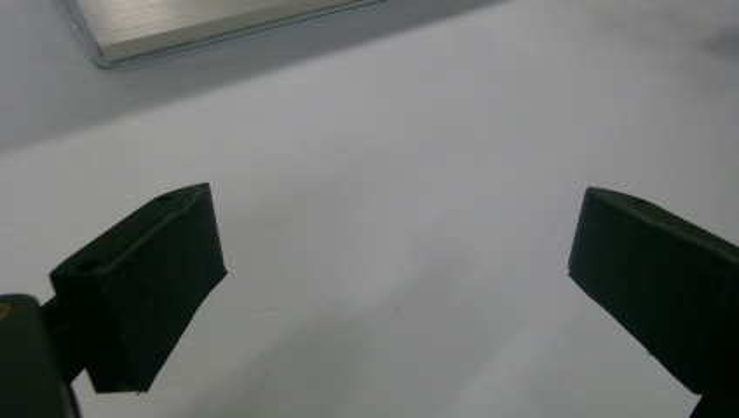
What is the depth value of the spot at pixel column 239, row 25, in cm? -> 24.2
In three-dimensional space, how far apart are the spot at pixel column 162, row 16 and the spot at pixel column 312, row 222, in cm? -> 17.0
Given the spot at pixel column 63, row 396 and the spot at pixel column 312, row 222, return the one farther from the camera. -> spot at pixel column 312, row 222
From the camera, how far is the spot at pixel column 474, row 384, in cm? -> 13.5
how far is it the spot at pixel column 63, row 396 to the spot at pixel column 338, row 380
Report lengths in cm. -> 9.6
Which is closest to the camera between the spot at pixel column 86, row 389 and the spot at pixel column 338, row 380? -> spot at pixel column 86, row 389
